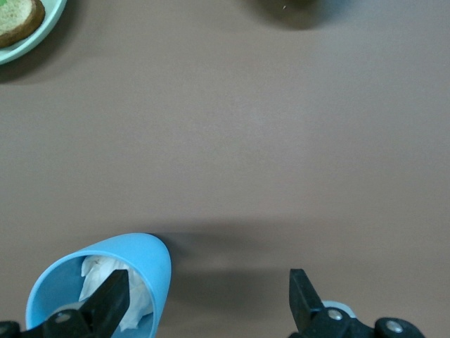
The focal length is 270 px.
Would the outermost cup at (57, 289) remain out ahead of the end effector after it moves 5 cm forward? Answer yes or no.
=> No
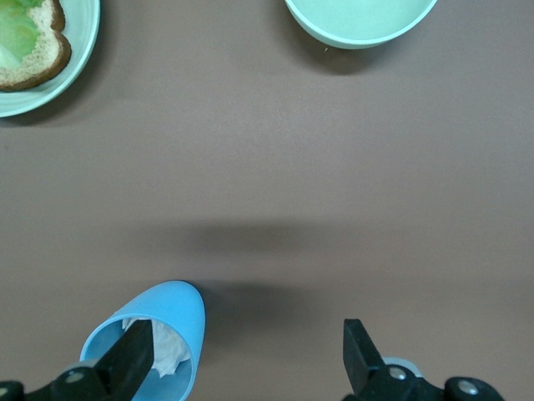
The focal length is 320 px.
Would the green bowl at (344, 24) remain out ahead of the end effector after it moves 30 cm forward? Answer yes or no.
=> No
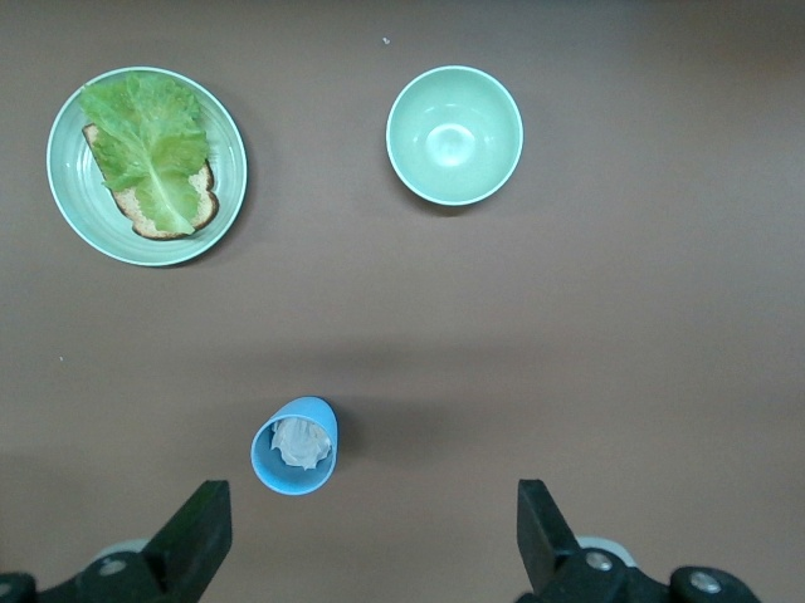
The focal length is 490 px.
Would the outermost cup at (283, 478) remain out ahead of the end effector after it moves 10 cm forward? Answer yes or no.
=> Yes
